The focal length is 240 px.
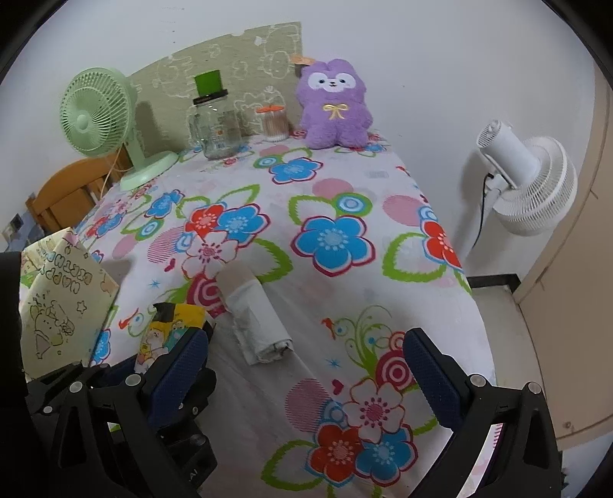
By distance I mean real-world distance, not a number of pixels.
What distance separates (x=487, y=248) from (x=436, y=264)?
2.845 feet

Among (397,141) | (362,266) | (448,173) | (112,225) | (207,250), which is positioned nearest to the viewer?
(362,266)

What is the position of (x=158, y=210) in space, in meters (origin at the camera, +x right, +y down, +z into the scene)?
(-0.239, -0.085, 0.325)

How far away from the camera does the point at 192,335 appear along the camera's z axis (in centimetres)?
9.6

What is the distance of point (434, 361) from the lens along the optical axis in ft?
0.256

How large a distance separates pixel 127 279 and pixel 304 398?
0.241 meters

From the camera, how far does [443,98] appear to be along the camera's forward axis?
0.404 meters

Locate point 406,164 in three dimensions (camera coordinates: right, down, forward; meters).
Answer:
(0.275, -0.265, 0.557)

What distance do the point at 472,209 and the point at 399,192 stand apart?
0.570 metres

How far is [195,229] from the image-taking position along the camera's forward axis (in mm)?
268

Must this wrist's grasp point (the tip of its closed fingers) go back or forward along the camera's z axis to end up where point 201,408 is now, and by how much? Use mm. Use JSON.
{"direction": "back", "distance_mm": 21}

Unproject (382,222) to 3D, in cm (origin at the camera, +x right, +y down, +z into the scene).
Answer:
(8.4, -4.3, 24.4)

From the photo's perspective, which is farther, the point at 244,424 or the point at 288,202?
the point at 288,202

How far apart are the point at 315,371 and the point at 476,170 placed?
0.728 metres

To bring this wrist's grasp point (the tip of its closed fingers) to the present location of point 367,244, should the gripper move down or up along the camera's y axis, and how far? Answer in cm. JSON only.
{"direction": "up", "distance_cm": 5.3}

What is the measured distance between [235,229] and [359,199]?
0.499 feet

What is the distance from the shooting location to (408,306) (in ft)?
0.568

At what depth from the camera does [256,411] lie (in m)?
0.131

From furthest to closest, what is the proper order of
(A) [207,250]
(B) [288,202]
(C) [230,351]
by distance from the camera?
(B) [288,202] > (A) [207,250] > (C) [230,351]

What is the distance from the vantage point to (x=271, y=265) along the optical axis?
21.6 centimetres

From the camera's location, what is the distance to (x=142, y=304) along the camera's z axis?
198 millimetres

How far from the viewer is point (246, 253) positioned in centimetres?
23.1

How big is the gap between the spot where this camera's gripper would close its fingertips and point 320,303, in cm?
5.7

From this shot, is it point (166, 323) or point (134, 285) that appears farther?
point (134, 285)

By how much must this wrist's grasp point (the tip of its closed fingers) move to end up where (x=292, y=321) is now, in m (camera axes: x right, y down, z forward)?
(-0.010, 0.009, 0.046)

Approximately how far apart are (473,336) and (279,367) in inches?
5.98

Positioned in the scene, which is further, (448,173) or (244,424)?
(448,173)
